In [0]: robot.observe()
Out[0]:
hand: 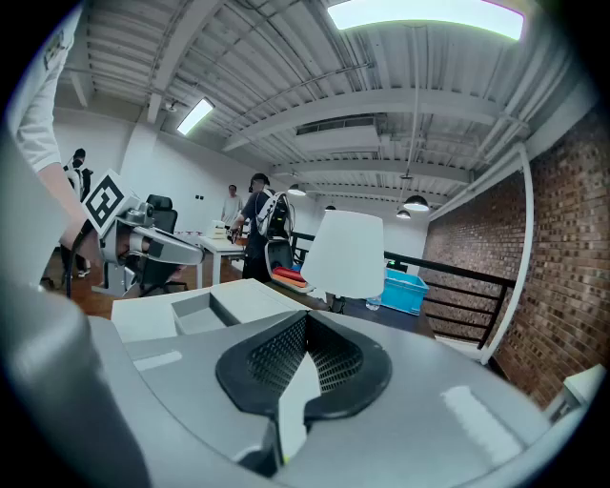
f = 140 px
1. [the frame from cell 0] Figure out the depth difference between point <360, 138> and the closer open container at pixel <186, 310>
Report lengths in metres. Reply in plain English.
From the viewpoint, point <360, 138> is farther than the open container at pixel <186, 310> by approximately 1.67m.
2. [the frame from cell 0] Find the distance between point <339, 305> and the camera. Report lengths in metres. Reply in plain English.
The photo places point <339, 305> at a depth of 0.38m.
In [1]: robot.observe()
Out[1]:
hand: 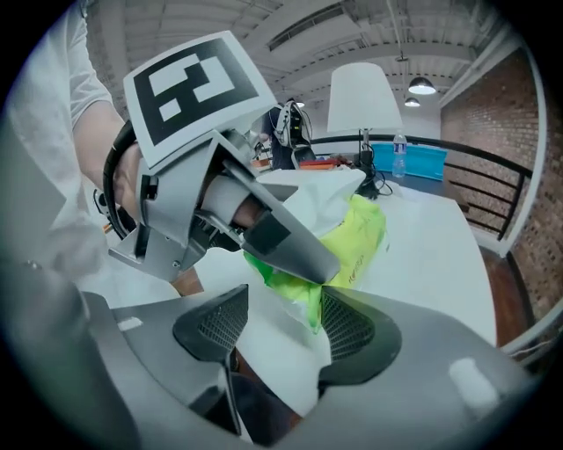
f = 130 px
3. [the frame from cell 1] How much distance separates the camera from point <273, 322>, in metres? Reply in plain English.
The distance from the camera to point <273, 322> is 0.15m.
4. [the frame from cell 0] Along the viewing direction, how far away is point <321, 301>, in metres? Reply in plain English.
The camera is separated from point <321, 301> by 0.62m.
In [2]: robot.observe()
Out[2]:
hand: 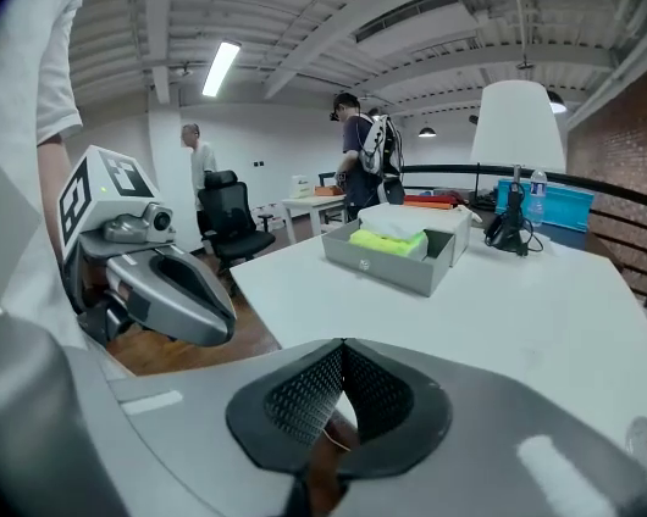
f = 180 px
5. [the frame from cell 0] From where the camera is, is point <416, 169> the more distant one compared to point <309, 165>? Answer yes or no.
No
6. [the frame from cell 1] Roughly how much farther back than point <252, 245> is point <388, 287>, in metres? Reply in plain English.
Along the optical axis, point <388, 287> is offset behind point <252, 245> by 0.06m.
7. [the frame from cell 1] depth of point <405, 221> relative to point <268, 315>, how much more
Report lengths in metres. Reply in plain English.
From the camera, point <405, 221> is more distant than point <268, 315> by 0.09m.
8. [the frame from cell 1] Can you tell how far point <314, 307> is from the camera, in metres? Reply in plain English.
The camera's distance to point <314, 307> comes out to 0.09m.
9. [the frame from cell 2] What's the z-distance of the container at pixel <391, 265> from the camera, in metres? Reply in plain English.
The camera is separated from the container at pixel <391, 265> by 0.28m.
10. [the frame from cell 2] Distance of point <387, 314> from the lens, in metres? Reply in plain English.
Point <387, 314> lies at roughly 0.24m from the camera.
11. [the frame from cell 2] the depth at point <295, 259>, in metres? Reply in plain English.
Relative to the camera, point <295, 259> sits at a depth of 0.44m.
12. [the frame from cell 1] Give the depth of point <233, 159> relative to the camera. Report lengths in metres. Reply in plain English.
The photo places point <233, 159> at a depth of 0.07m.
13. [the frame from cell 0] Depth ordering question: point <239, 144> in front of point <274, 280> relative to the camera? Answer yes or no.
No
